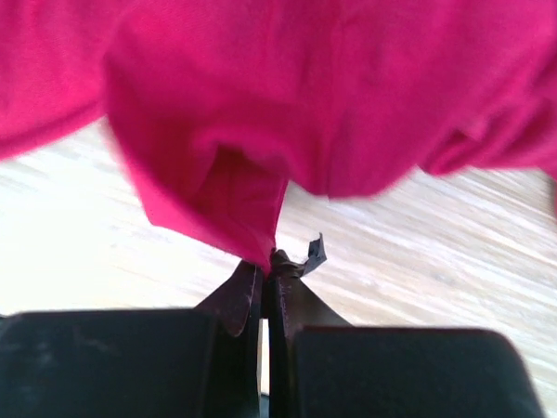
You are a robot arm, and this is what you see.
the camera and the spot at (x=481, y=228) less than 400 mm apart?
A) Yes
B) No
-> A
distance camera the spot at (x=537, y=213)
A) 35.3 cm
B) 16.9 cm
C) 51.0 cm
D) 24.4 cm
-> B
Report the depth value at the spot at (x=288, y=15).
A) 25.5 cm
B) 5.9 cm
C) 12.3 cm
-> C
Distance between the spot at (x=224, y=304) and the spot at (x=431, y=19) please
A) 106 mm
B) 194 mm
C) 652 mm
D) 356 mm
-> A
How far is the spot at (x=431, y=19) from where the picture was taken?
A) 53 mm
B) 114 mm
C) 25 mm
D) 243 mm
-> B
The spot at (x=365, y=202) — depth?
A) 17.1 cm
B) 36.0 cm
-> A
